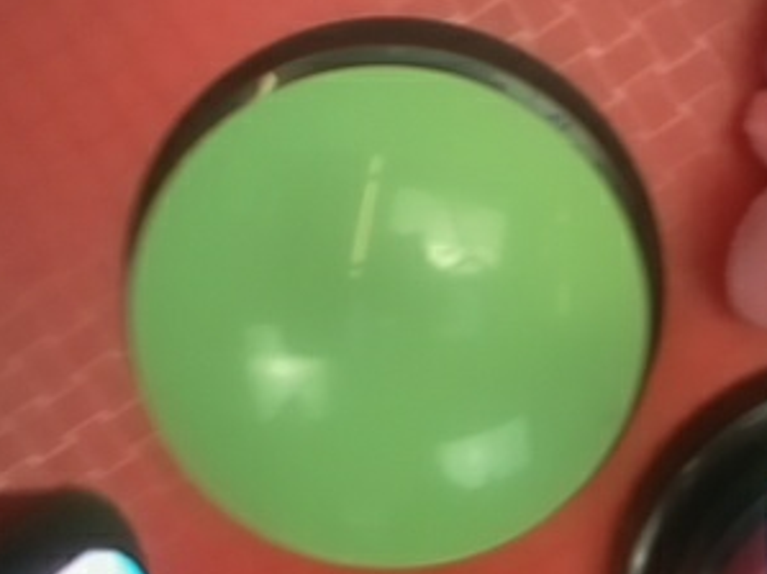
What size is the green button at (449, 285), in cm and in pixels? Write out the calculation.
True size ≈ 7.0 cm
Opposite edges: (160, 431), (621, 200)
Apparent size = √((621 − 160)² + (431 − 200)²) = 516 px
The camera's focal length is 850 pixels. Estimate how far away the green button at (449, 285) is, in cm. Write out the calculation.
Distance from the camera = focal length × true size / apparent size = 850 × 7.0 / 516 = 11.5 cm
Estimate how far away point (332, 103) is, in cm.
10.8
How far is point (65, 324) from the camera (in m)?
0.143
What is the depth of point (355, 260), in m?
0.110
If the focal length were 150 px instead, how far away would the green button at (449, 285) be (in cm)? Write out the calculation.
Distance from the camera = focal length × true size / apparent size = 150 × 7.0 / 516 = 2.0 cm
